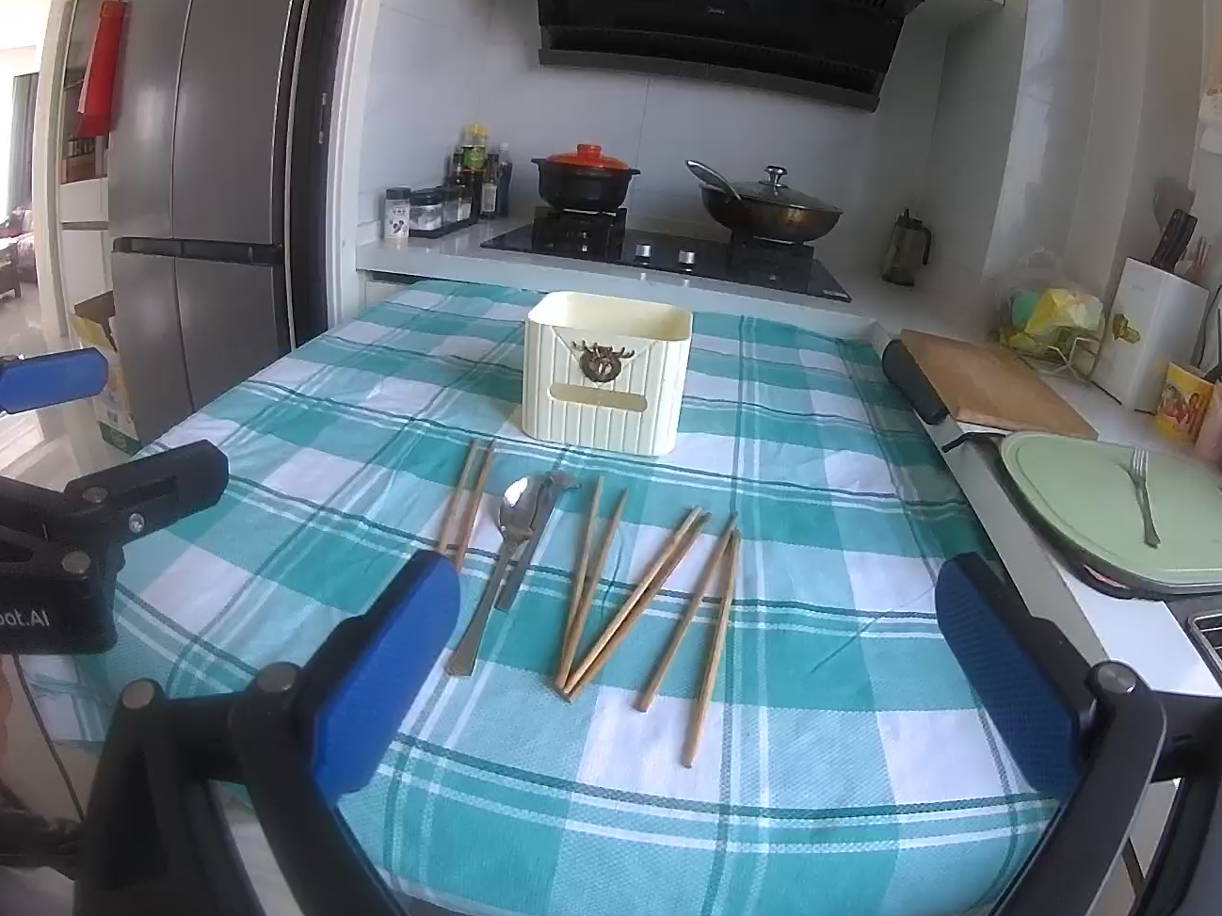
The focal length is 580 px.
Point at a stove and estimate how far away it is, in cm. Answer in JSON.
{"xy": [570, 233], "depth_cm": 121.5}
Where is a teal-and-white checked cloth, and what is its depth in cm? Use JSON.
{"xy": [853, 795], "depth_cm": 25.5}
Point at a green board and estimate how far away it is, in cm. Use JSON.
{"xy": [1078, 489], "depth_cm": 47.5}
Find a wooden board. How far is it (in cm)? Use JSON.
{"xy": [984, 382], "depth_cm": 71.3}
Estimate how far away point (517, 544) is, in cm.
42.2
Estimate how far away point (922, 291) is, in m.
1.364
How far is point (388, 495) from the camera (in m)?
0.442
